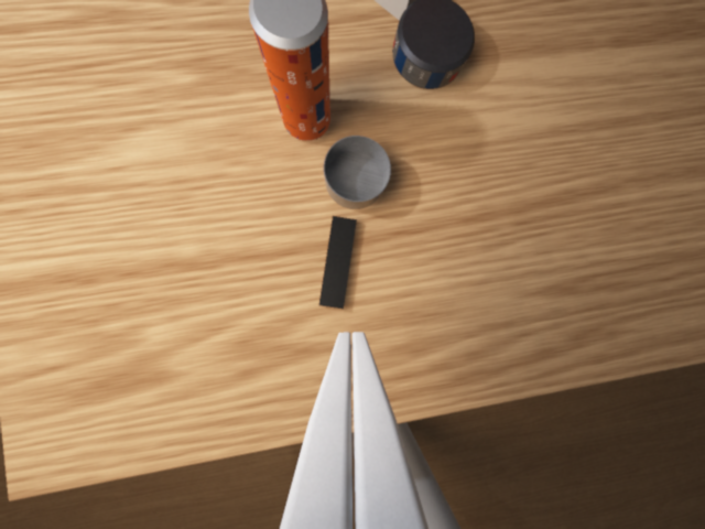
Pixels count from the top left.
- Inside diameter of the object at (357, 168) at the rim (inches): 2.6 inches
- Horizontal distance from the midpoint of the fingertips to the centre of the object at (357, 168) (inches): 5.5 inches
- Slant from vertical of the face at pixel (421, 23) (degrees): 90 degrees
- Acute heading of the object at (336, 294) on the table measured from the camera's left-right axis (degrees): 82 degrees
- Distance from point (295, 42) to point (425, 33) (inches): 7.3 inches
